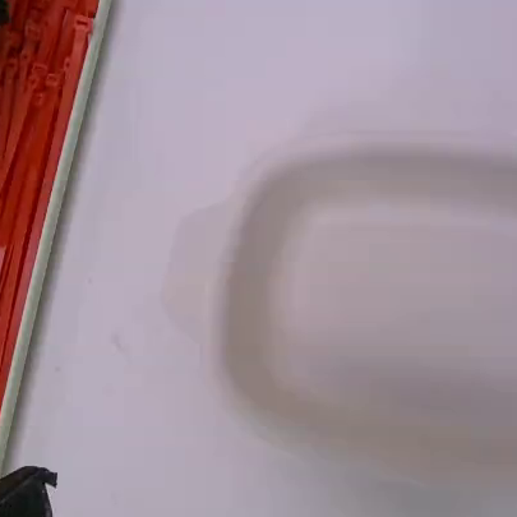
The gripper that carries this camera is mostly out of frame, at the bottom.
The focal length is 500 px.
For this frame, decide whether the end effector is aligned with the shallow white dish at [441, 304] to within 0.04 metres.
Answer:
no
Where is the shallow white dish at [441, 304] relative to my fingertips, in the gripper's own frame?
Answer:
0.073 metres right, 0.032 metres down, 0.152 metres forward
